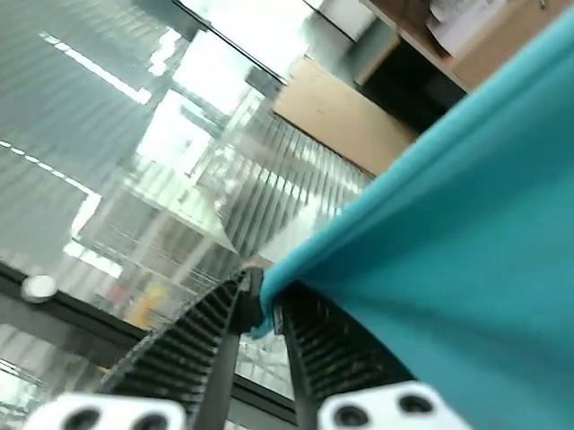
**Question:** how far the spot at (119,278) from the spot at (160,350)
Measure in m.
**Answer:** Approximately 0.673m

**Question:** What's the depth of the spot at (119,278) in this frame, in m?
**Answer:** Approximately 0.706m

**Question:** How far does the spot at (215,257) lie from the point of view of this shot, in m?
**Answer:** Approximately 0.856m

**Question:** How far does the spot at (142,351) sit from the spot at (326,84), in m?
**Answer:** Approximately 1.526m

